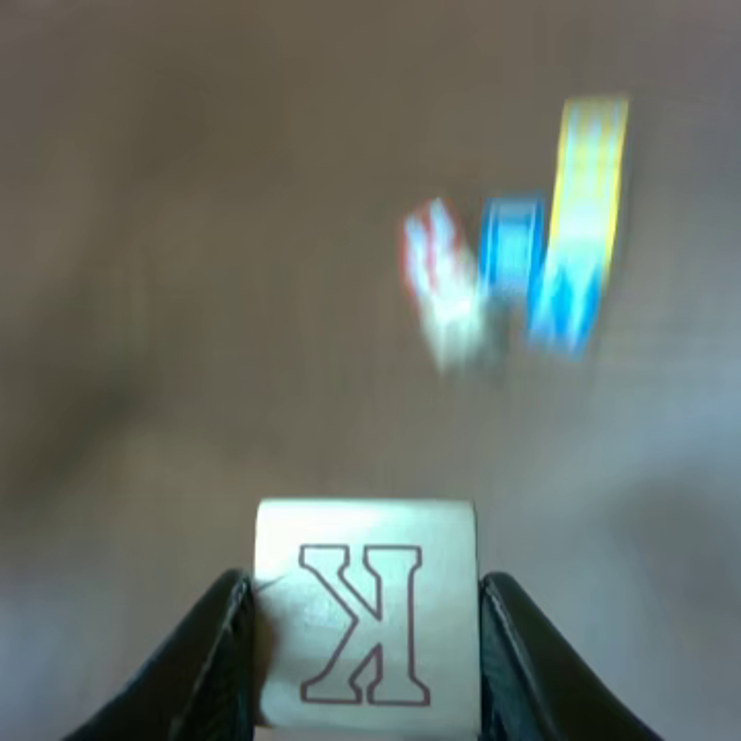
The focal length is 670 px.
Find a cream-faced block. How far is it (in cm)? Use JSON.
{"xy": [367, 637], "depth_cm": 8.6}
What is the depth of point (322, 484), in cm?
38.2
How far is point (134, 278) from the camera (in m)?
0.492
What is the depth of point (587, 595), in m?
0.307
